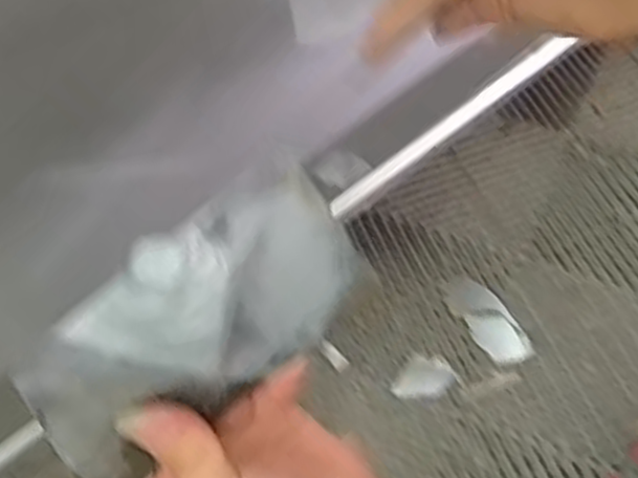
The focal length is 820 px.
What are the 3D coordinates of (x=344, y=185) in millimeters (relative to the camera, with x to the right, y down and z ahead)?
(29, -61, 939)

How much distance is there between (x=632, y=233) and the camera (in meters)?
0.922

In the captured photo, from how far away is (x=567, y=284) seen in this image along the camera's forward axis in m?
0.889

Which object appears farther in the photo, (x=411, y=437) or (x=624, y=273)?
(x=624, y=273)

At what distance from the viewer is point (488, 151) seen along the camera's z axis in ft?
3.348

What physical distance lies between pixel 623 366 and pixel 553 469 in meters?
0.136

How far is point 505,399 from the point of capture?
0.816 m

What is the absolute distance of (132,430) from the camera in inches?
11.20

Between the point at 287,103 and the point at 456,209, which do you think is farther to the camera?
the point at 456,209

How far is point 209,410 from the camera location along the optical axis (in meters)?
0.300

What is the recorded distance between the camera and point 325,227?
0.279m

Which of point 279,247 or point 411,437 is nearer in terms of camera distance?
point 279,247

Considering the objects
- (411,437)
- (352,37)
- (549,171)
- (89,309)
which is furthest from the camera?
(549,171)

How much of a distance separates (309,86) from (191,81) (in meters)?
0.065

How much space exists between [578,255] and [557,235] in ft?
0.115

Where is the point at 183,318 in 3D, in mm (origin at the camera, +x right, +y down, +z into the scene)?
(-42, 25, 254)

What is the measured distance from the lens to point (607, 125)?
102.6 cm

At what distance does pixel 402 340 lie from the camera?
0.868m

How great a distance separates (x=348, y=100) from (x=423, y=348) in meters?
0.451

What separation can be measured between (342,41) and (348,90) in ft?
0.090

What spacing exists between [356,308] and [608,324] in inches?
10.42

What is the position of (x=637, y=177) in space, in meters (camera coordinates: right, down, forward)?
(0.377, -0.072, 0.973)

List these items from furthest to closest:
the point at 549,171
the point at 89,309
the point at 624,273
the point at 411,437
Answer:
1. the point at 549,171
2. the point at 624,273
3. the point at 411,437
4. the point at 89,309
